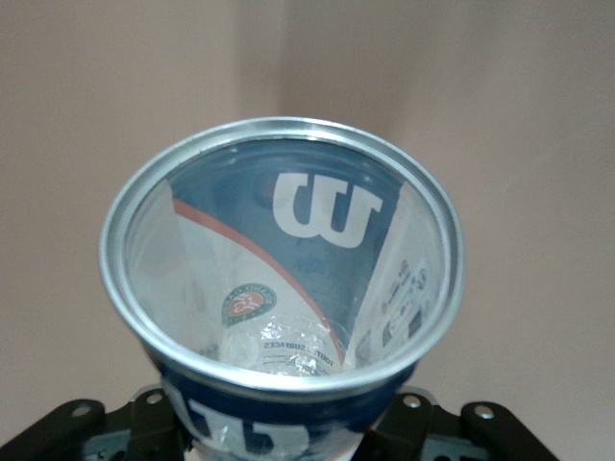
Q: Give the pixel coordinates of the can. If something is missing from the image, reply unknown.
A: [280, 287]
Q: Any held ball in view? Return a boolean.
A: false
